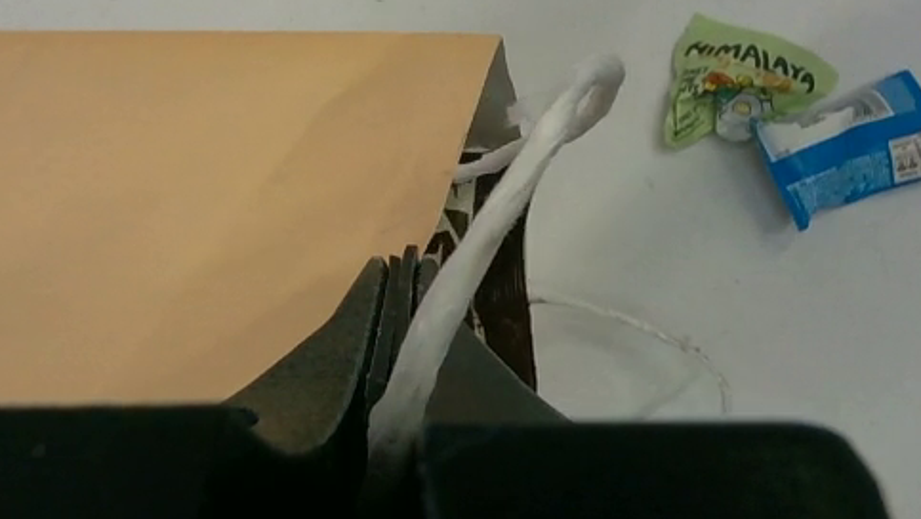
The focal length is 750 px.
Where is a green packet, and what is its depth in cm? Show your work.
Pixel: (738, 77)
Edge pixels: (674, 80), (820, 97)
Apparent span = √((820 - 674)² + (97 - 80)²) = 147 px
Physical span ≈ 8.2 cm
Depth = focal length · physical span / apparent span = 750 · 8.2 / 147 = 41.8 cm
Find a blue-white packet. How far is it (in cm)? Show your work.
Pixel: (874, 140)
Edge pixels: (838, 98), (876, 194)
Apparent span = √((876 - 838)² + (194 - 98)²) = 103 px
Physical span ≈ 5.7 cm
Depth = focal length · physical span / apparent span = 750 · 5.7 / 103 = 41.5 cm
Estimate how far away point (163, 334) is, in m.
0.19
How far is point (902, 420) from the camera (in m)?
0.37
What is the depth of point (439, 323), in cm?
9.6
